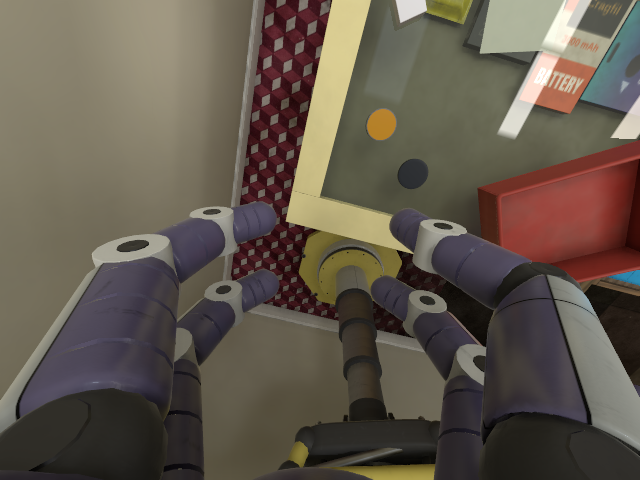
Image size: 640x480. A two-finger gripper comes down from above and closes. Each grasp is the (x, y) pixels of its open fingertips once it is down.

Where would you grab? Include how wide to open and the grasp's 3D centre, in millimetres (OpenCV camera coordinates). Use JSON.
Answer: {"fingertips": [[376, 146], [378, 102]], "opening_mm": 65, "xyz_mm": [94, -188, 408]}

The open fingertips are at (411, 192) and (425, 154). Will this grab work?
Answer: Yes

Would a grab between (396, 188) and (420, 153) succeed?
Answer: Yes

